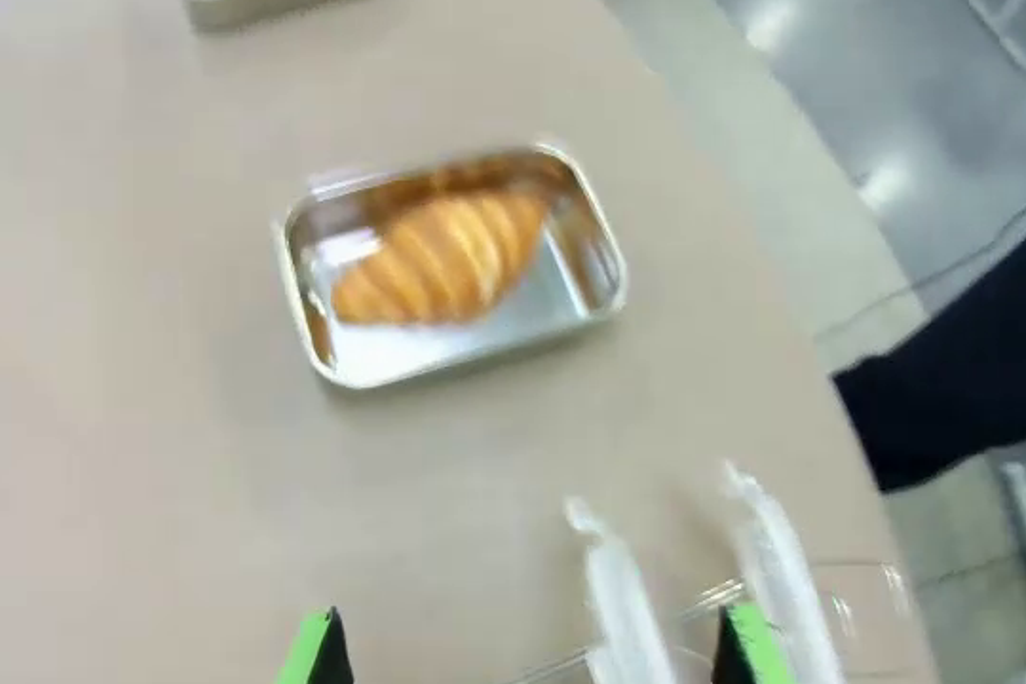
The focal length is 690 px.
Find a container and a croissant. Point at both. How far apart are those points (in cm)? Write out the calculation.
Container: pixel (572, 284), depth ≈ 43.7 cm
Croissant: pixel (455, 251), depth ≈ 39.5 cm
Gap across the image ≈ 7.5 cm
Depth gap = 43.7 − 39.5 = 4.2 cm
Straight-line distance = √(gap across the image² + depth gap²) = √(7.5² + 4.2²) = 8.6 cm
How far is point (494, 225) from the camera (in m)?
0.406
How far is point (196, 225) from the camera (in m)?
0.428
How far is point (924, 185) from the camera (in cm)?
165.3
